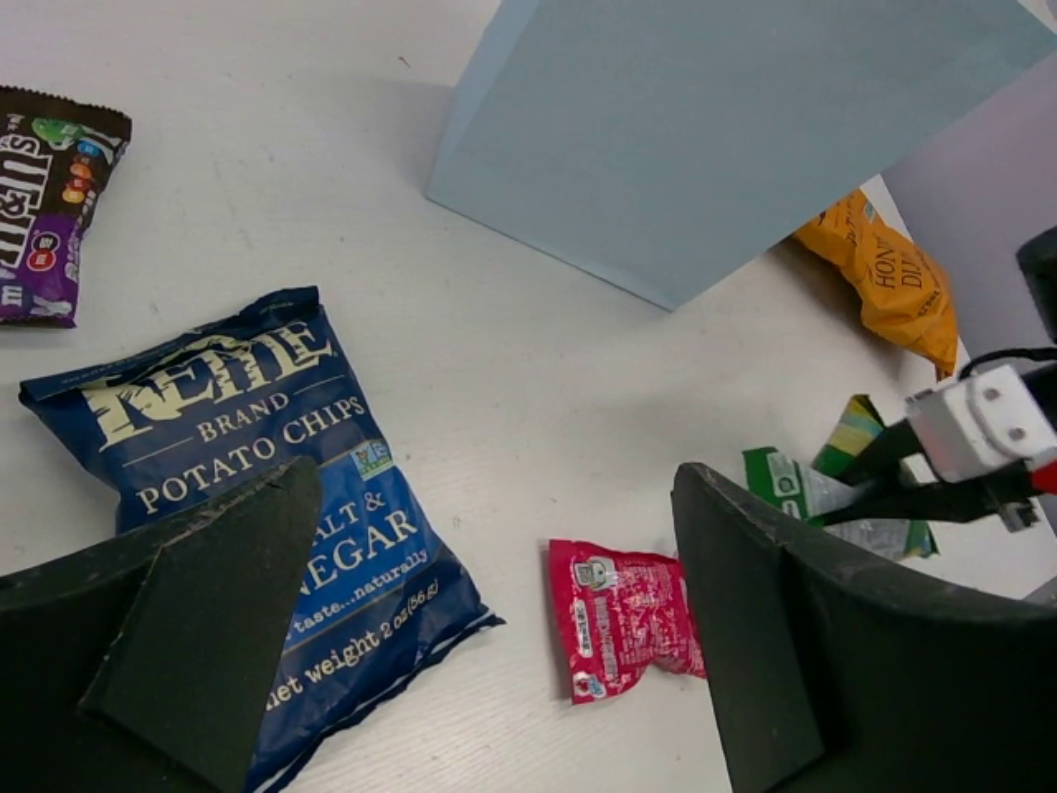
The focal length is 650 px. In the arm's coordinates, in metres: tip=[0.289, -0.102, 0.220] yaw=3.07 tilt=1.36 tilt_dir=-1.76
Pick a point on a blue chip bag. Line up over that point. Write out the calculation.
Blue chip bag: at (177, 422)
Going straight down, the gripper lands at: (320, 587)
Gap right in the picture: about -0.071 m
Gap up in the picture: about 0.060 m
Picture right, in the arm's axes = (cos(yaw), sin(yaw)) = (cos(3.07), sin(3.07)) = (-0.997, 0.072)
Picture up, in the arm's axes = (-sin(yaw), cos(yaw)) = (-0.072, -0.997)
Move = gap right * picture right + gap up * picture up = -0.071 * (-0.997, 0.072) + 0.060 * (-0.072, -0.997) = (0.066, -0.065) m
Goal = tip + move = (0.289, -0.102) + (0.066, -0.065) = (0.355, -0.167) m
Distance to move = sqrt(0.066^2 + (-0.065)^2) = 0.093 m
Lined up to begin with (within 0.02 m)? 0.093 >= 0.02, so no
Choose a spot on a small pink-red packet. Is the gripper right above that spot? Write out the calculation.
Small pink-red packet: at (625, 620)
Going straight down, the gripper lands at: (320, 587)
Gap right in the picture: about 0.178 m
Gap up in the picture: about -0.001 m
Picture right, in the arm's axes = (cos(yaw), sin(yaw)) = (cos(3.07), sin(3.07)) = (-0.997, 0.072)
Picture up, in the arm's axes = (-sin(yaw), cos(yaw)) = (-0.072, -0.997)
Move = gap right * picture right + gap up * picture up = 0.178 * (-0.997, 0.072) + (-0.001) * (-0.072, -0.997) = (-0.177, 0.014) m
Goal = tip + move = (0.289, -0.102) + (-0.177, 0.014) = (0.112, -0.088) m
Distance to move = sqrt((-0.177)^2 + 0.014^2) = 0.178 m
Lined up (within 0.02 m)? 0.178 >= 0.02, so no
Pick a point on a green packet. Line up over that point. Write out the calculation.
Green packet: at (805, 491)
Going straight down, the gripper lands at: (320, 587)
Gap right in the picture: about 0.272 m
Gap up in the picture: about 0.073 m
Picture right, in the arm's axes = (cos(yaw), sin(yaw)) = (cos(3.07), sin(3.07)) = (-0.997, 0.072)
Picture up, in the arm's axes = (-sin(yaw), cos(yaw)) = (-0.072, -0.997)
Move = gap right * picture right + gap up * picture up = 0.272 * (-0.997, 0.072) + 0.073 * (-0.072, -0.997) = (-0.276, -0.053) m
Goal = tip + move = (0.289, -0.102) + (-0.276, -0.053) = (0.013, -0.155) m
Distance to move = sqrt((-0.276)^2 + (-0.053)^2) = 0.281 m
Lined up to begin with (within 0.02 m)? 0.281 >= 0.02, so no
